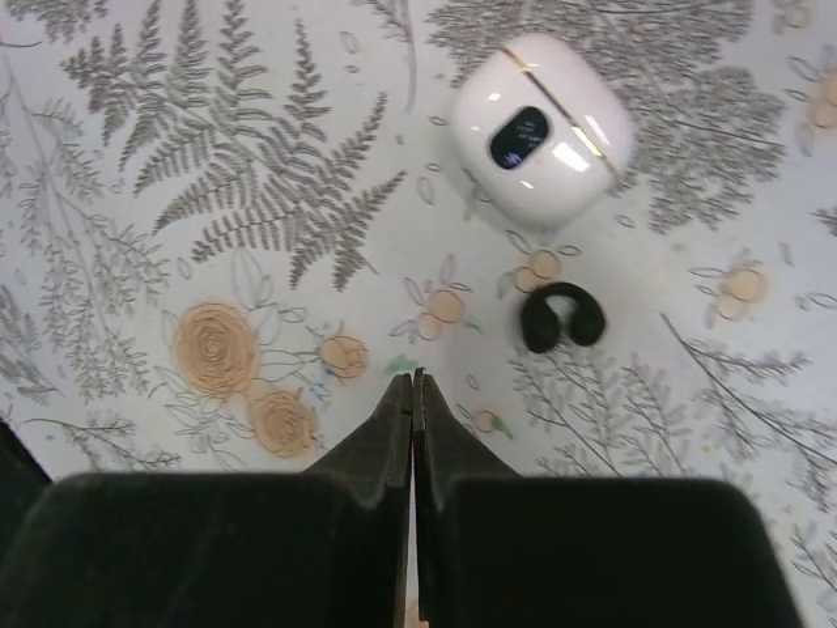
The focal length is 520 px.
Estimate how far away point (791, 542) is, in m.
0.16
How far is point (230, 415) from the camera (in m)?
0.21
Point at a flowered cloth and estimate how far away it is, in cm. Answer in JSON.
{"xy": [379, 425], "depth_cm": 10.2}
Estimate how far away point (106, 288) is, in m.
0.22
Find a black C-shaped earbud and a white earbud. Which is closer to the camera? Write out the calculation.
Black C-shaped earbud: pixel (563, 319), depth ≈ 17.2 cm
White earbud: pixel (542, 131), depth ≈ 14.5 cm
Comparison: 14.5 < 17.2
Closer to the camera: white earbud
